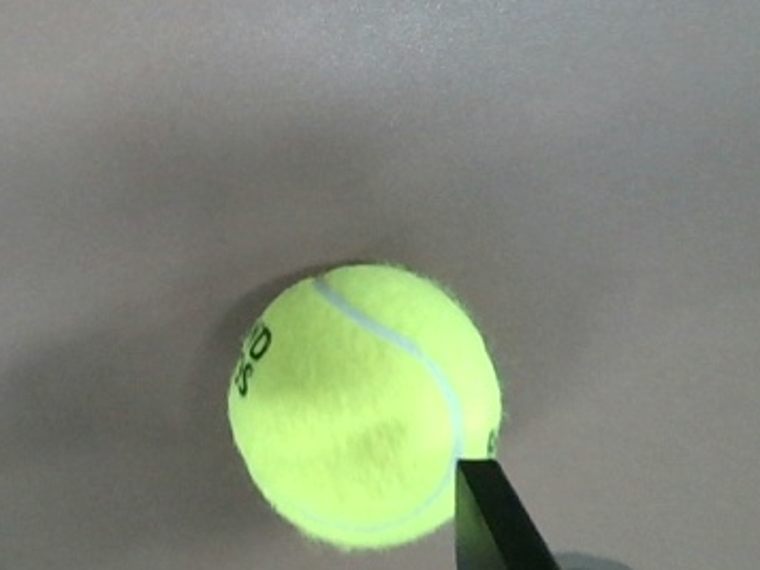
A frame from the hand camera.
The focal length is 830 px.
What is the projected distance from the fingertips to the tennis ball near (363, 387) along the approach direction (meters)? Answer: 0.022 m
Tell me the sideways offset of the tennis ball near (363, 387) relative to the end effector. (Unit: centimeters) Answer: right 3.3 cm
